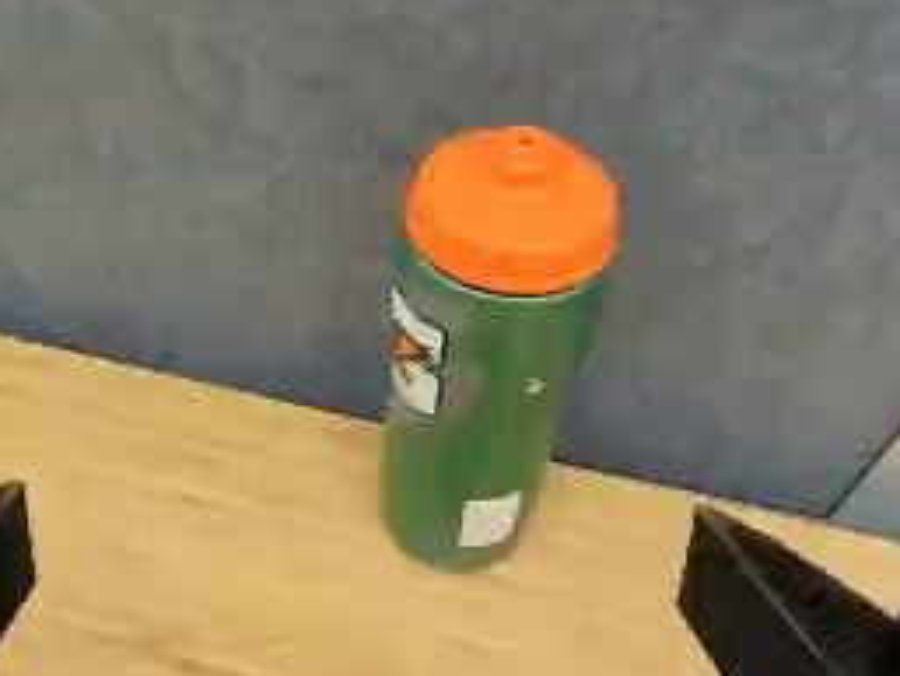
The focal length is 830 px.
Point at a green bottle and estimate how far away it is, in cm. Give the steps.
Pixel: (485, 418)
Edge pixels: (392, 335), (579, 360)
Apparent size = √((579 - 392)² + (360 - 335)²) = 189 px
True size ≈ 6.7 cm
Depth = focal length · true size / apparent size = 830 · 6.7 / 189 = 29.4 cm
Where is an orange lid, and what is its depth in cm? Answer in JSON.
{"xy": [513, 211], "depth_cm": 26.3}
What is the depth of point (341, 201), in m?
0.394
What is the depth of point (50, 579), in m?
0.396
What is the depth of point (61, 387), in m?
0.474
